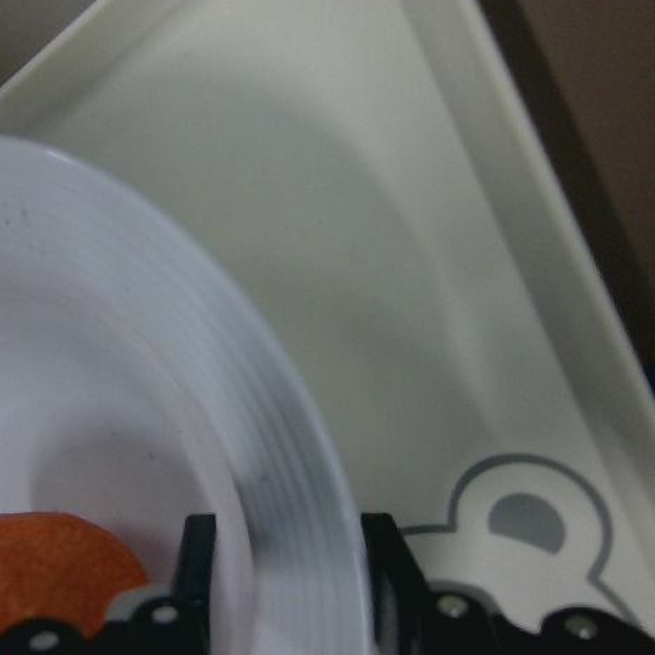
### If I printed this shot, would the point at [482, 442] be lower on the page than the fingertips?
no

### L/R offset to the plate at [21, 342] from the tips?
8.0 cm left

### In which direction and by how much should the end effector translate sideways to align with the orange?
6.9 cm left

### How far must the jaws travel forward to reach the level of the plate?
approx. 4.8 cm

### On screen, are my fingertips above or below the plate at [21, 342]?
below

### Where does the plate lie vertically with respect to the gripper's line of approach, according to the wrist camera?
4.5 cm up

